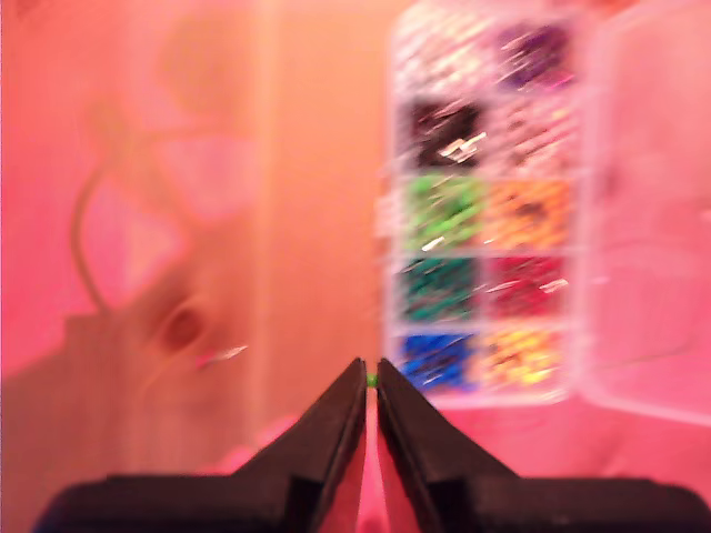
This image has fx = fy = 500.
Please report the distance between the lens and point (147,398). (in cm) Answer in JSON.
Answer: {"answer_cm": 17.1}
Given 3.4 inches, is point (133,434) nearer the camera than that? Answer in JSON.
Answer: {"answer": false}
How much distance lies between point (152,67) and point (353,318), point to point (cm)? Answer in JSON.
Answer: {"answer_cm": 10.5}
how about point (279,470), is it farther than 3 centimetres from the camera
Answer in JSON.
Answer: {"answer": true}
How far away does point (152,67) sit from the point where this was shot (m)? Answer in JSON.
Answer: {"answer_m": 0.161}
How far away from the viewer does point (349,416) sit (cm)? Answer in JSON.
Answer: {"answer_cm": 9.8}
